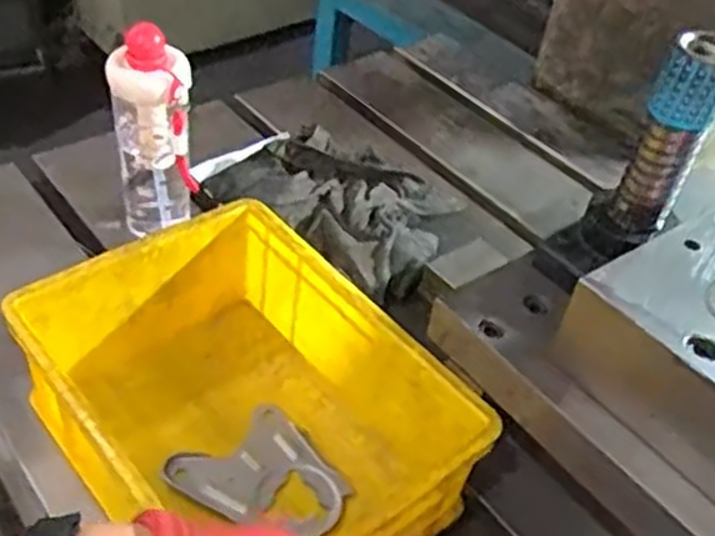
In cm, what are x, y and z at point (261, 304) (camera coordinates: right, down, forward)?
(-10.2, 3.9, 87.0)

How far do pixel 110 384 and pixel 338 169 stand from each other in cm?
41.0

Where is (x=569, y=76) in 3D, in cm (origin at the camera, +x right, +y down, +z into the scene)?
(33.9, -30.6, 135.8)

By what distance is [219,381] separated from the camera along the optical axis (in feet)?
2.701

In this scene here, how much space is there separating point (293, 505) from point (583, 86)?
888 millimetres

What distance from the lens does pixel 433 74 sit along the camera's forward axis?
4.465 ft

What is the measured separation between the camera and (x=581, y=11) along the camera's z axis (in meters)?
1.312

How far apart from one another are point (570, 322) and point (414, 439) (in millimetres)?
202

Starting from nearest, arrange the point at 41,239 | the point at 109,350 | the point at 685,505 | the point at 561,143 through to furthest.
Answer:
the point at 685,505 < the point at 109,350 < the point at 41,239 < the point at 561,143

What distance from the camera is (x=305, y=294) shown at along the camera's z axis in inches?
31.42

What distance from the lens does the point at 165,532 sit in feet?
1.279

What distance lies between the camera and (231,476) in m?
0.719

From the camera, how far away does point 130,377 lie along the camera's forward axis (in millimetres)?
823

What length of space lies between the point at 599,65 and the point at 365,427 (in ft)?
2.667

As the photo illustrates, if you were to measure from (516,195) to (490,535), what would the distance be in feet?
1.710

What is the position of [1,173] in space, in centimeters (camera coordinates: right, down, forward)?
(-51.3, -13.7, 116.4)

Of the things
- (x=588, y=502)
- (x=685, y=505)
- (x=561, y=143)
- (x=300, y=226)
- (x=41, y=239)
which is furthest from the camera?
(x=561, y=143)

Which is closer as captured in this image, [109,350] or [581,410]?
[581,410]

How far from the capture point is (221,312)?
889mm

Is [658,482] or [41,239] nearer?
[658,482]

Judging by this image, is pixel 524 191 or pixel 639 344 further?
pixel 524 191

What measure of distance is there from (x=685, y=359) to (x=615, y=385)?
0.050 m

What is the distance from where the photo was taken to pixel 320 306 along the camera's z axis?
0.790 metres
